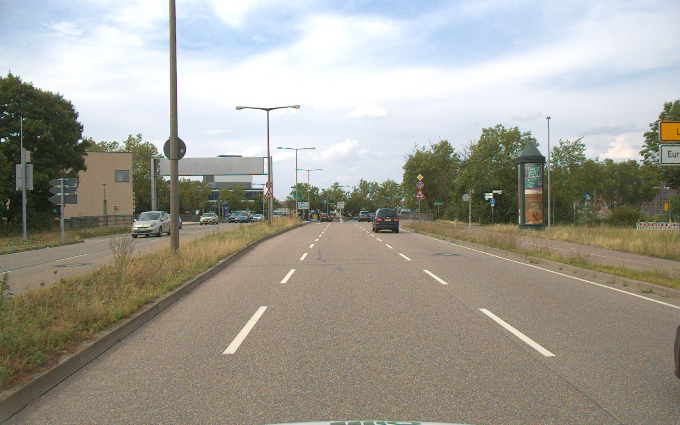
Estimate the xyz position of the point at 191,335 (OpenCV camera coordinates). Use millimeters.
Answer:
(-1887, 1470, 6991)

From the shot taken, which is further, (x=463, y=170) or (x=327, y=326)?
(x=463, y=170)

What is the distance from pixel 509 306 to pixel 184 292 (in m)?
5.62

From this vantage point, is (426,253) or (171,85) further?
(426,253)

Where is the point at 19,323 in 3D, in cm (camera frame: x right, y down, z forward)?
(-357, 120, 626)

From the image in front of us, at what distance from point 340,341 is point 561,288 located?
6.59 meters

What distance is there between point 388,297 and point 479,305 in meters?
1.67

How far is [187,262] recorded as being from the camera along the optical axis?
12642 mm

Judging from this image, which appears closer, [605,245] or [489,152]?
[605,245]

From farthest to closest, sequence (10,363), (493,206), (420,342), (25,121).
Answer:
(493,206), (25,121), (420,342), (10,363)

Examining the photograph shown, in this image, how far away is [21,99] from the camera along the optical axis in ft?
151

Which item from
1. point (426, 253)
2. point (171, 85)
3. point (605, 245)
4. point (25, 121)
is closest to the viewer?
point (171, 85)

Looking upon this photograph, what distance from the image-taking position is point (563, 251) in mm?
20071

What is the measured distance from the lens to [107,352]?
6.13m

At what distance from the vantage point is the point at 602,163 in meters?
60.6

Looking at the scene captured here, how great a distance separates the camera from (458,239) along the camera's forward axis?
97.1 ft

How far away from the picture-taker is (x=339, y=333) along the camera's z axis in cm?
725

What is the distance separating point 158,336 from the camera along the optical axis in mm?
6952

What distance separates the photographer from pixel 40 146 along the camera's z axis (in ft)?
154

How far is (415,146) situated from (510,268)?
6380 cm

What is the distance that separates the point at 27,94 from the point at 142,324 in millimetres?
46716

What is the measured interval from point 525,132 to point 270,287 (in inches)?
2210

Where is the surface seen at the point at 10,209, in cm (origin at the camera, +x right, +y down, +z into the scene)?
(-2824, 5, 4820)
